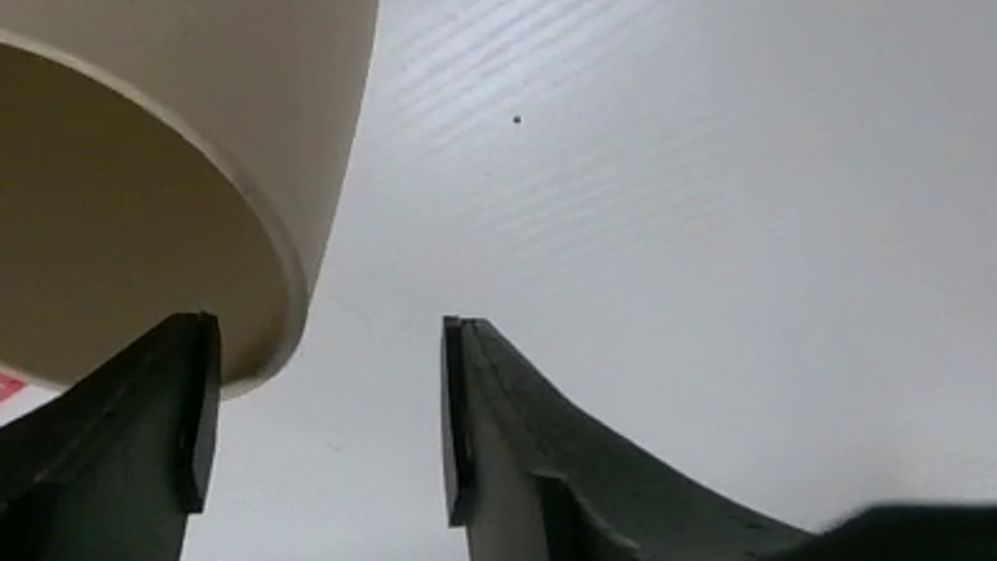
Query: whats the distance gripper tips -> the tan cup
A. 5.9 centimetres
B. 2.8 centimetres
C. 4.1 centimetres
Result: A. 5.9 centimetres
